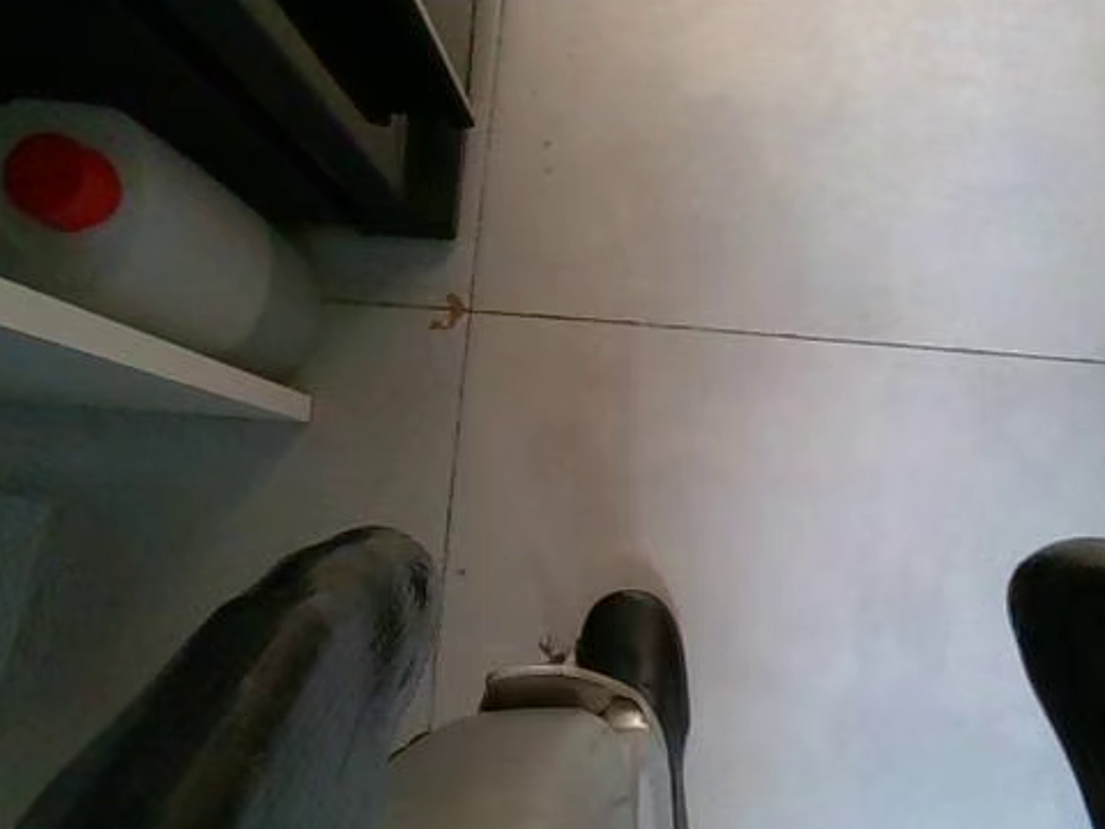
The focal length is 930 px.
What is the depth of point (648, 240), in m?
0.652
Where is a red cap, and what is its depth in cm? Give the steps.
Location: (63, 180)
Endpoints: (41, 224), (81, 143)
Span in the image = sqrt((81 - 41)^2 + (224 - 143)^2) = 90 px
True span ≈ 4.1 cm
Distance from the camera = focal length * true span / span in the image = 930 * 4.1 / 90 = 42.4 cm
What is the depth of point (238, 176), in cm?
52.5
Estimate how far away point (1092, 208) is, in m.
0.642
